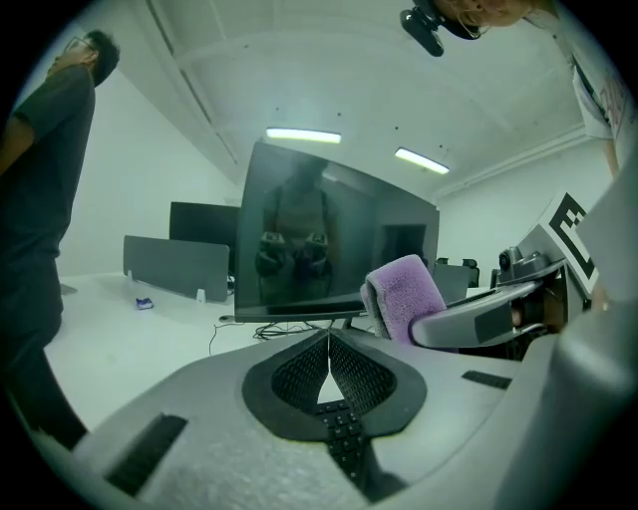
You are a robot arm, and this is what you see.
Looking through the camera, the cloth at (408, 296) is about 112 millimetres away.
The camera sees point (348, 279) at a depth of 344 millimetres.
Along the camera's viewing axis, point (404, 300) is 112 millimetres out.
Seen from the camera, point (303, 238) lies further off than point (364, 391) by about 234 millimetres.
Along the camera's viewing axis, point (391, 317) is 112 millimetres out.
